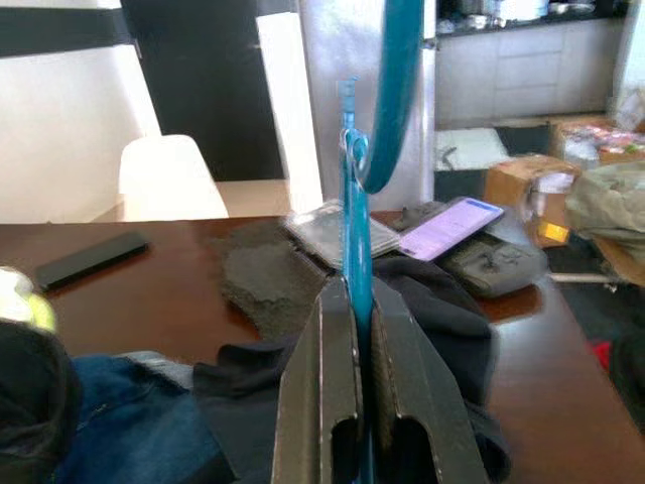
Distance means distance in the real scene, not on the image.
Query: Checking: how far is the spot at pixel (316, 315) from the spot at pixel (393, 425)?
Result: 1.1 in
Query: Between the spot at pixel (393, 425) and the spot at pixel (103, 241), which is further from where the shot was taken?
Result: the spot at pixel (103, 241)
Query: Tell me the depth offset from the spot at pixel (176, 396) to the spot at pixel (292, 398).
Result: -11.2 in
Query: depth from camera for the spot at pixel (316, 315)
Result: 3.4 in
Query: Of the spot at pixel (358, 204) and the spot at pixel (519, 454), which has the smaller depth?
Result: the spot at pixel (358, 204)
